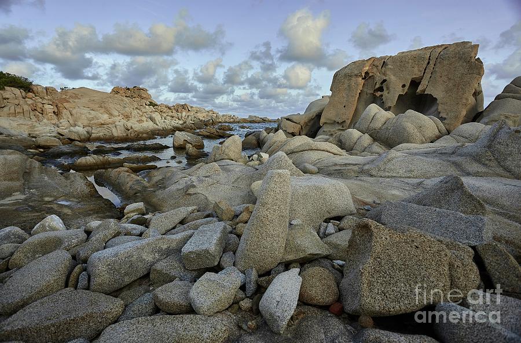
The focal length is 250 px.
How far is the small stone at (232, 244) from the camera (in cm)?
365.2
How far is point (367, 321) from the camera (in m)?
2.336
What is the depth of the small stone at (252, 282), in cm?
285.4
